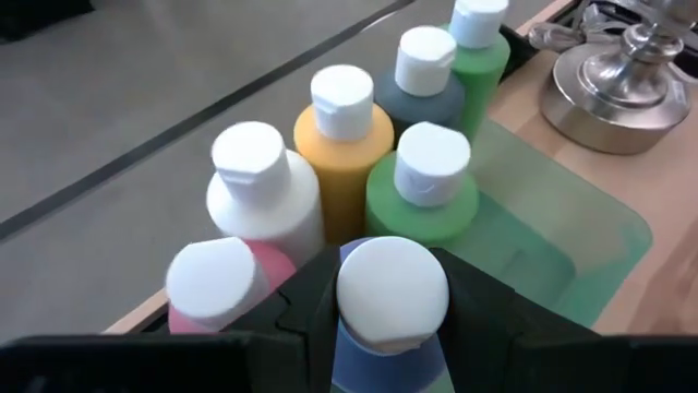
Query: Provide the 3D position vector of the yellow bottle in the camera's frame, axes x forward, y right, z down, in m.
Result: (0.160, -0.004, -0.031)
